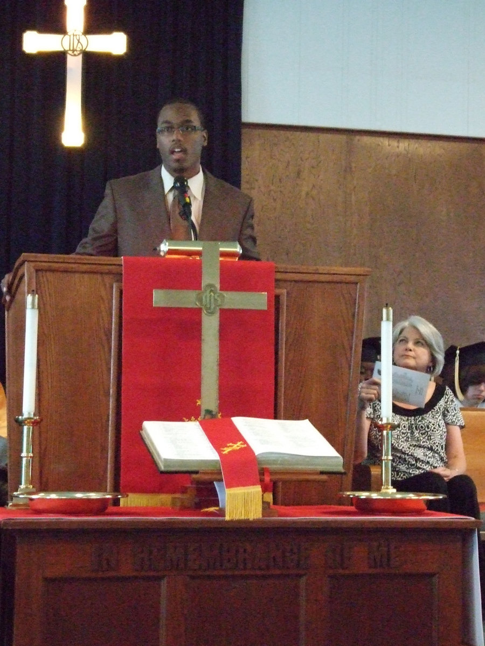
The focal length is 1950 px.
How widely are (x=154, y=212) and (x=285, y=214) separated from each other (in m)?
5.74

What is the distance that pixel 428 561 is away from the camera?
4.50 metres

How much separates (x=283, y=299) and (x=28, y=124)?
688 centimetres

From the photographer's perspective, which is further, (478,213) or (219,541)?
(478,213)

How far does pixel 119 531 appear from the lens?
4215mm

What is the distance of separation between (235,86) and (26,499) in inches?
318

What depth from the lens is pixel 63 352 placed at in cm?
517

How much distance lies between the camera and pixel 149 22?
1252 centimetres

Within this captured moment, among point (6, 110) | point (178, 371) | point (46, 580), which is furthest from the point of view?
point (6, 110)

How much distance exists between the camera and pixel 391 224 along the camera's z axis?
43.2 feet

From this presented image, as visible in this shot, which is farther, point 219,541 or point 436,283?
point 436,283

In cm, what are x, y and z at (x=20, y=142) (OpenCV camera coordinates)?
(-138, -112, 1207)

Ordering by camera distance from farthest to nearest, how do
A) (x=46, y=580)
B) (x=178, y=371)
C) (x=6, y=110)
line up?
(x=6, y=110) > (x=178, y=371) > (x=46, y=580)

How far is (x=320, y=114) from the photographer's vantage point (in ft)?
42.4

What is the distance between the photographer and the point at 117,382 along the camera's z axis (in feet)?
17.2

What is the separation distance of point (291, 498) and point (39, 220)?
270 inches

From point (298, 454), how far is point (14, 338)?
4.42 ft

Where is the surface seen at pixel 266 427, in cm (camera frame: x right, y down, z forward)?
(6, 25, 476)

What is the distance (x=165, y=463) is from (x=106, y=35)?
22.9 feet

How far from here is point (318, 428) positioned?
17.7ft

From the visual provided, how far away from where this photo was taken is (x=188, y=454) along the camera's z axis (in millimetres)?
4395

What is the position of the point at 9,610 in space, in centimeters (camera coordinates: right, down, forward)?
(-54, 67, 452)

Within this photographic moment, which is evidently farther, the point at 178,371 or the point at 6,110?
the point at 6,110
